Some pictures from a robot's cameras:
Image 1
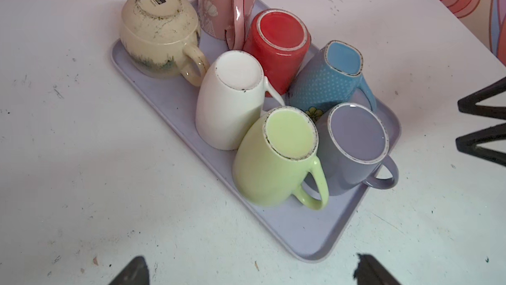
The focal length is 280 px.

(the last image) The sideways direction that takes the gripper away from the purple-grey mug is left.
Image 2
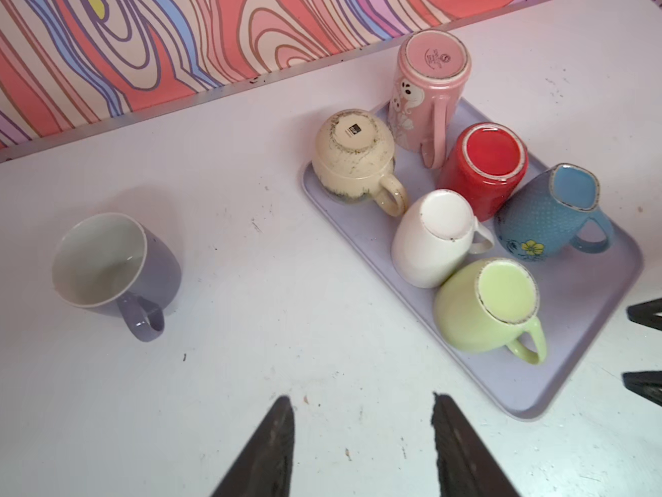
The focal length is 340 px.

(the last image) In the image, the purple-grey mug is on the left.
